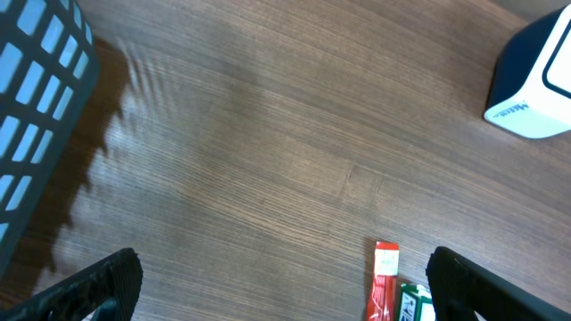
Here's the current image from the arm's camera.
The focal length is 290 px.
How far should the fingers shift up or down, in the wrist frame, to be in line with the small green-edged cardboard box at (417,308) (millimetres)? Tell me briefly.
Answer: Should be 175 millimeters down.
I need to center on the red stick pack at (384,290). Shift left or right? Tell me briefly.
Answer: Right.
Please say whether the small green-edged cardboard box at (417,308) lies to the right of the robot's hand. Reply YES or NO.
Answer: YES
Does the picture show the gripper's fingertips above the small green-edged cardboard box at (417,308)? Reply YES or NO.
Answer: YES.
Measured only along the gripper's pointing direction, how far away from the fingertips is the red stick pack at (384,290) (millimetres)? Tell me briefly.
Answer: 139 millimeters more.
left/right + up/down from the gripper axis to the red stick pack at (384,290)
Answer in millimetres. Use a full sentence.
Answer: It's 102 millimeters right and 180 millimeters down in the gripper's frame.
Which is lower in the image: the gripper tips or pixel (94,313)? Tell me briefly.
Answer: Pixel (94,313) is lower in the image.
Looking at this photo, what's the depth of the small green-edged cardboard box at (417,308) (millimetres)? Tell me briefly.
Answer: 274 millimeters or so.
